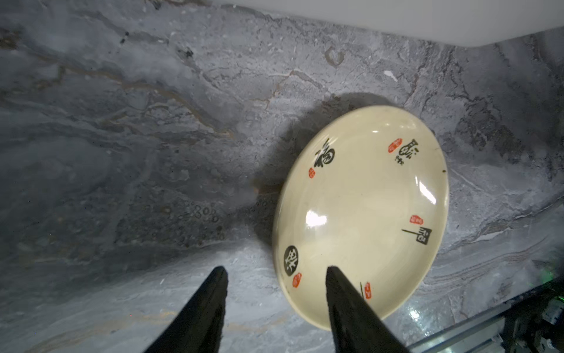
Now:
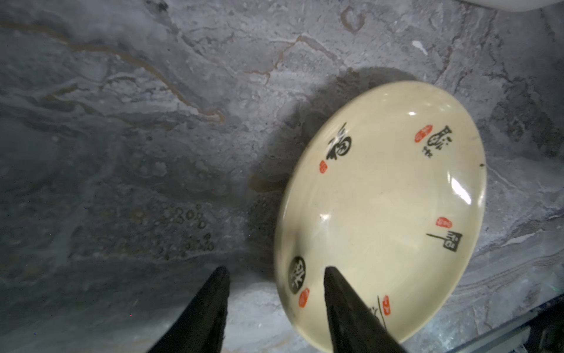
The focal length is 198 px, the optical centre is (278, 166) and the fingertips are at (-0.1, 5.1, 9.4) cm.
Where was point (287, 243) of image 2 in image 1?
[283, 235]
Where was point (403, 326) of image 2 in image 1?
[381, 307]
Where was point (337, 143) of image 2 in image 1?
[323, 154]
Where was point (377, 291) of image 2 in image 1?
[360, 278]
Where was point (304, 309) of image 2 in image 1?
[297, 289]
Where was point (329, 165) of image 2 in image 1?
[316, 172]
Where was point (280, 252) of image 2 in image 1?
[277, 243]
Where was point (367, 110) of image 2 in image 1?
[346, 128]
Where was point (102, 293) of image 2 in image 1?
[137, 272]
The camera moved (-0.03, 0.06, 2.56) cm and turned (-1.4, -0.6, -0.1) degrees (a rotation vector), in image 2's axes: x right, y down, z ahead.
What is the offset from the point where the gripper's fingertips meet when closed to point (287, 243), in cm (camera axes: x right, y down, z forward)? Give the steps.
In image 1: (283, 235)
Lens distortion: small, but non-square pixels can throw off triangulation
Estimated depth ≈ 9.8 cm
Right of the camera ≈ 0.5 cm
Down from the camera ≈ 3.6 cm
From the fingertips = (right, down, depth) - fingertips = (0.5, 3.6, 9.8) - (-0.1, 5.1, 9.4) = (0.6, -1.5, 0.4) cm
Between the fingers? maybe
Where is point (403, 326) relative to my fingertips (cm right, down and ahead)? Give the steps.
In image 1: (381, 307)
Lens distortion: small
Without the rotation = (381, 307) rotated by (1.4, 0.6, 0.1) degrees = (382, 301)
Parallax in y = 301 - 326 = -25 px
Pixels from centre = 301 - 166 = 135 px
Depth = (focal length · move down - pixels from centre · move ahead) / parallax = (198 · 0.06 - 135 · 2.56) / (-25) = (11.88 - 345.6) / (-25) = -333.72 / (-25) = 13.3 cm
Right of the camera ≈ 8.4 cm
Down from the camera ≈ 10.0 cm
From the fingertips = (right, down, depth) - fingertips = (8.4, 10.0, 13.3) - (-0.1, 5.1, 9.4) = (8.5, 4.9, 3.9) cm
Between the fingers? no
